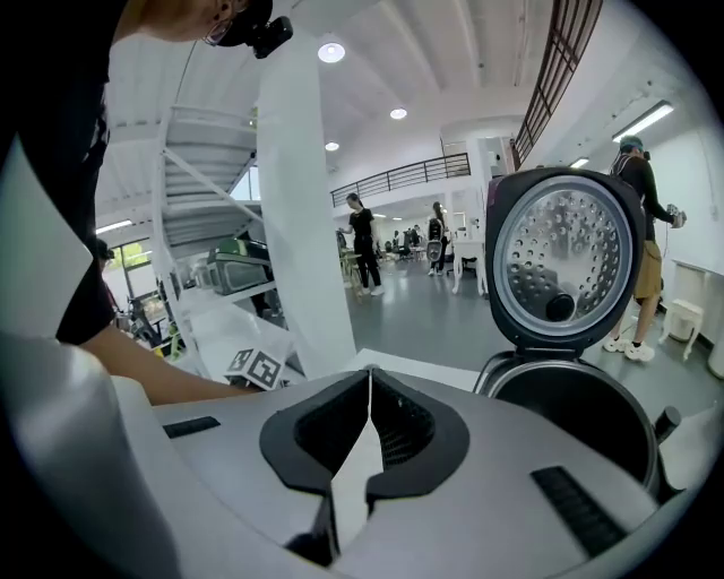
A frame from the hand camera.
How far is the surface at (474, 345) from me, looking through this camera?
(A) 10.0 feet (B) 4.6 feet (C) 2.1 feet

B

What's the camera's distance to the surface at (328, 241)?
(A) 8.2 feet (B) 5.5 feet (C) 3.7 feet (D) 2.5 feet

D

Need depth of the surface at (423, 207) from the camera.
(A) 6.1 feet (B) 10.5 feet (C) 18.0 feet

C

